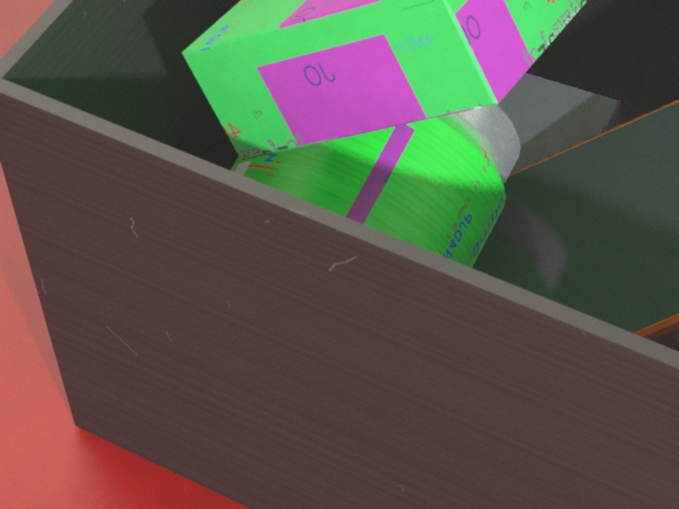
(1) What's the spatial distance between the point at (86, 306) and the point at (191, 419)?
Options: 0.052 m | 0.032 m
Solution: 0.052 m
(2) Depth of the point at (305, 398) from the viewer?
Options: 0.261 m | 0.382 m | 0.561 m
Solution: 0.561 m
(3) In terms of distance from the camera, does the point at (191, 419) exceed the point at (319, 328)?
Options: No | Yes
Solution: Yes
(4) How far is the point at (286, 187) from where the picture was taken?
Options: 5.267 m | 1.211 m | 0.581 m | 2.526 m
Solution: 0.581 m
(5) For this image, determine the depth of the point at (322, 481).
Options: 0.916 m | 0.593 m
Solution: 0.593 m
(6) Give the depth of the point at (86, 306) relative to the camera.
Options: 1.526 m | 0.950 m | 0.368 m | 0.591 m
Solution: 0.591 m
